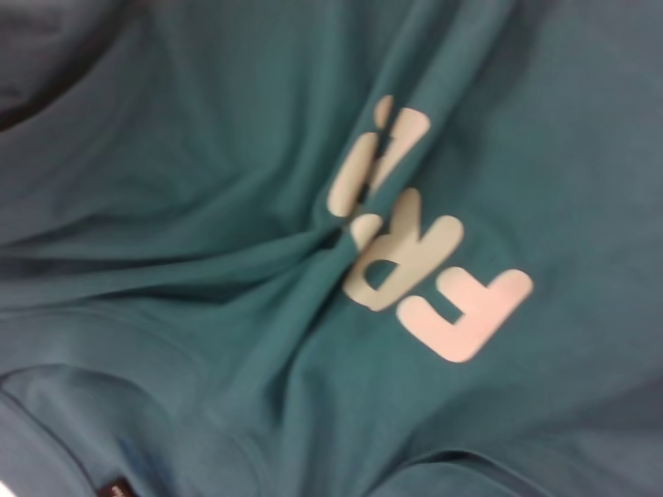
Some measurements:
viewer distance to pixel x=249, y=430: 24.5 centimetres.
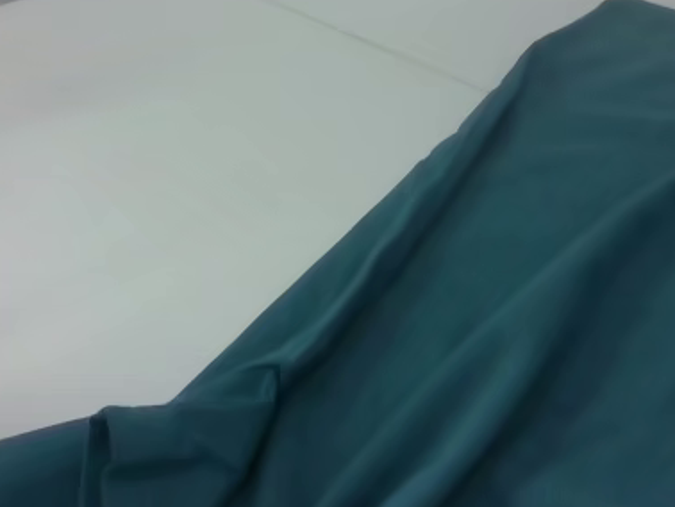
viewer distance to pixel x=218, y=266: 49.7 centimetres.
